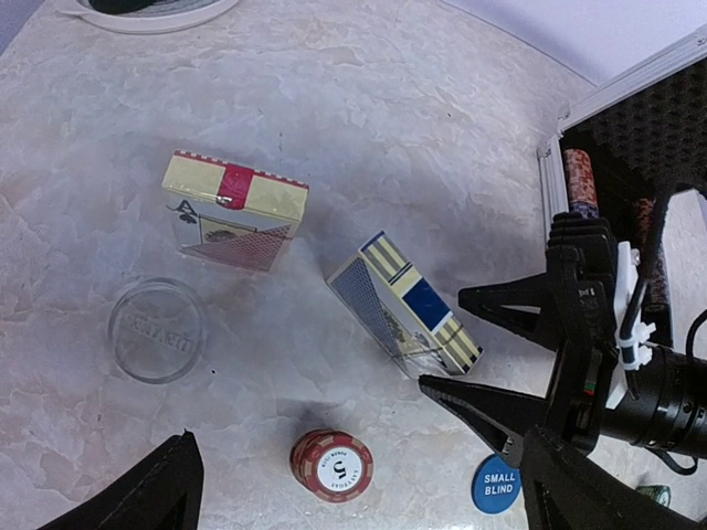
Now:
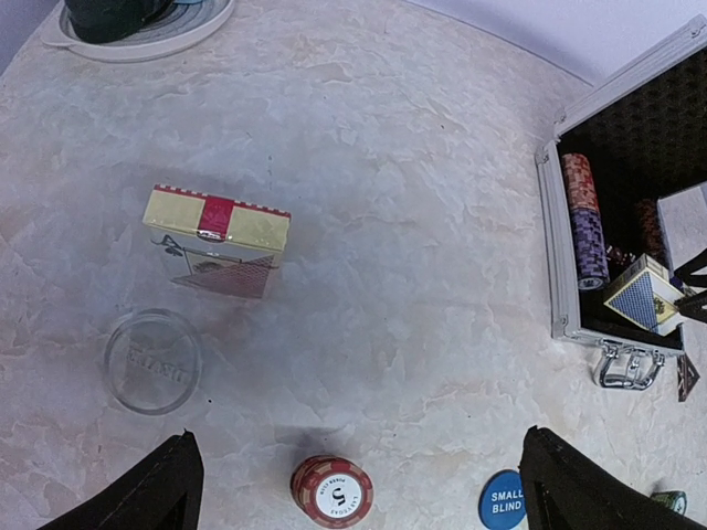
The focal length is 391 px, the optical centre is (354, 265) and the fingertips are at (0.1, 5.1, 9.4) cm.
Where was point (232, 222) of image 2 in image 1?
[251, 190]
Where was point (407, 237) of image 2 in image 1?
[411, 220]
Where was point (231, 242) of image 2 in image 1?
[250, 209]
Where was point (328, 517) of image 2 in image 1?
[329, 490]
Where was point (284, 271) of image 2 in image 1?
[292, 246]
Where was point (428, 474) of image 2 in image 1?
[424, 453]
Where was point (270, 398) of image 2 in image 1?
[273, 370]
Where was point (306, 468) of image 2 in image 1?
[308, 441]
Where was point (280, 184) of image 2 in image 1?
[289, 161]
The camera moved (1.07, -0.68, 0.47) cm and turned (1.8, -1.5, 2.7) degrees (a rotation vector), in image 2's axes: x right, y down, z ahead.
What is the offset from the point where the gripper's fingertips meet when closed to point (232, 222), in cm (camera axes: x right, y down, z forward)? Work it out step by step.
Same point in image 1: (251, 190)
Lens distortion: small
Corrected for the turn = (251, 190) rotated by (-1.8, 1.5, -2.7) degrees = (259, 208)
Parallax in x = 259 - 232 = 27 px
Pixels from centre = 259 - 354 = -95 px
Depth = (focal length · move right - pixels from centre · move ahead) / parallax = (391 · 1.07 - (-95) · 0.47) / 27 = (418.37 - (-44.65)) / 27 = 463.02 / 27 = 17.1 cm
Right of the camera ≈ -5.6 cm
Down from the camera ≈ -2.0 cm
From the fingertips = (right, down, depth) - fingertips = (-5.6, -2.0, 17.1) - (0.1, 5.1, 9.4) = (-5.7, -7.1, 7.7) cm
Between the fingers? no
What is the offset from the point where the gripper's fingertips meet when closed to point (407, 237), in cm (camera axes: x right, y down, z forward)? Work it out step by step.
Same point in image 1: (411, 220)
Lens distortion: too large to triangulate
Depth ≈ 29.6 cm
Right of the camera = (x - centre x) · depth / focal length = (407 - 354) · 29.6 / 391 = 4.0 cm
Down from the camera = (y - centre y) · depth / focal length = (237 - 265) · 29.6 / 391 = -2.1 cm
From the fingertips = (right, down, depth) - fingertips = (4.0, -2.1, 29.6) - (0.1, 5.1, 9.4) = (3.9, -7.2, 20.2) cm
Between the fingers? no
